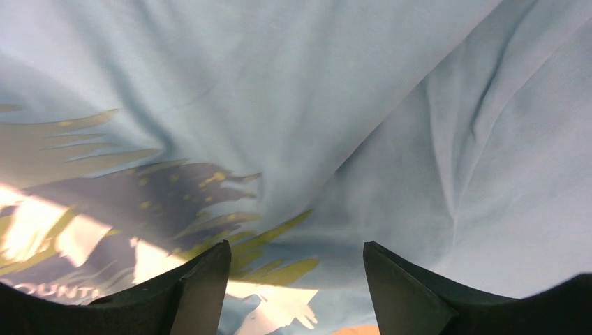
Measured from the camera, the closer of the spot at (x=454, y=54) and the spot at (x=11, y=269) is the spot at (x=454, y=54).
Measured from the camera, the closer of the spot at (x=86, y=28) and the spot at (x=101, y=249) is the spot at (x=86, y=28).
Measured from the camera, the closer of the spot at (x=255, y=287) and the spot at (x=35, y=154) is the spot at (x=35, y=154).
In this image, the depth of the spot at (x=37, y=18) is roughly 10.8 cm.
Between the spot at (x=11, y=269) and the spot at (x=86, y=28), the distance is 17.0 cm.
